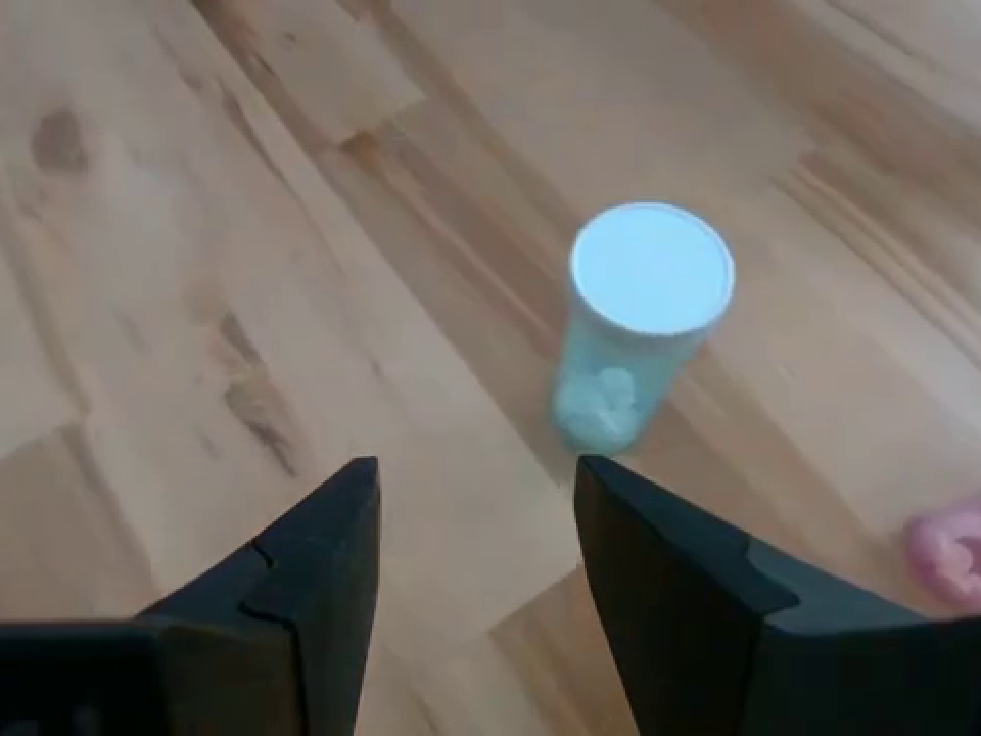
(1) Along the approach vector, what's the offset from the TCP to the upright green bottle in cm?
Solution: 0.6 cm.
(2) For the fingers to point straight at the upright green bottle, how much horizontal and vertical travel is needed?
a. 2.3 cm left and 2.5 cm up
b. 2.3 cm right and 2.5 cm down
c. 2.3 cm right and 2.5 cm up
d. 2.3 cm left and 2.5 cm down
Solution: c
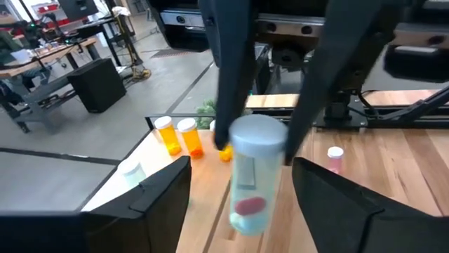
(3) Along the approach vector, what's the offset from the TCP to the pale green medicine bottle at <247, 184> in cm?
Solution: 0.7 cm.
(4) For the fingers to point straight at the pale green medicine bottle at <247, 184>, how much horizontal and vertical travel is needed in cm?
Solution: 0.1 cm right and 1.4 cm down.
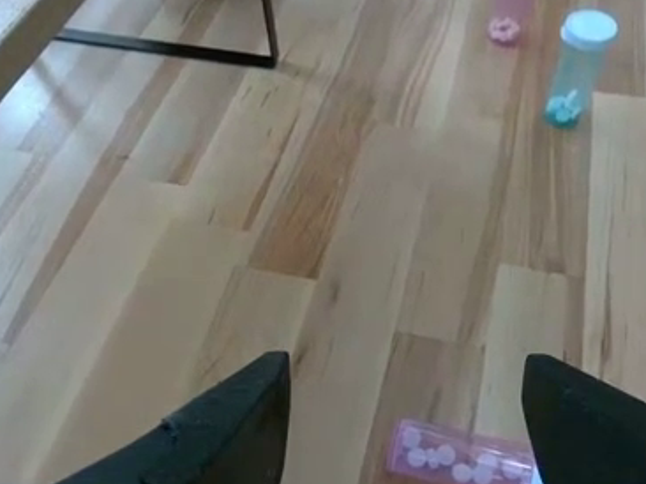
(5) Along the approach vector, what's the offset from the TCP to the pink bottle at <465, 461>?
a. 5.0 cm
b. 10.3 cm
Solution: b
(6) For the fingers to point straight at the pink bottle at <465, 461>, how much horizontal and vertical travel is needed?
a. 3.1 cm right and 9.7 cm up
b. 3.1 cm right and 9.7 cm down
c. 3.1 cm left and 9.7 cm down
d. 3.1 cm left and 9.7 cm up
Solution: b
